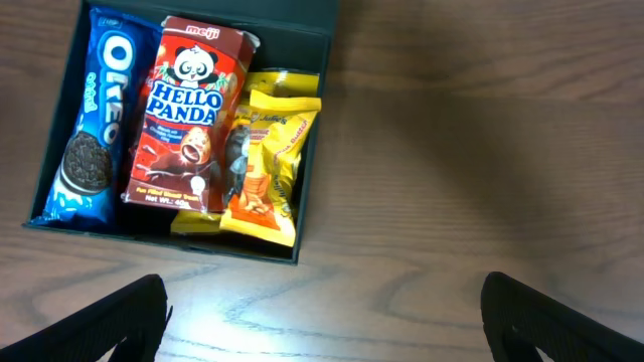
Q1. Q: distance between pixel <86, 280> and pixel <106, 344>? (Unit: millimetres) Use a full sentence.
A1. The distance of pixel <86, 280> from pixel <106, 344> is about 297 millimeters.

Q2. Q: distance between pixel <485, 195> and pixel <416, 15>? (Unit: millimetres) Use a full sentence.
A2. The distance of pixel <485, 195> from pixel <416, 15> is about 205 millimeters.

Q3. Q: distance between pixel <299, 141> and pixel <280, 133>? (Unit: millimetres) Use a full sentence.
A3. The distance of pixel <299, 141> from pixel <280, 133> is about 16 millimeters.

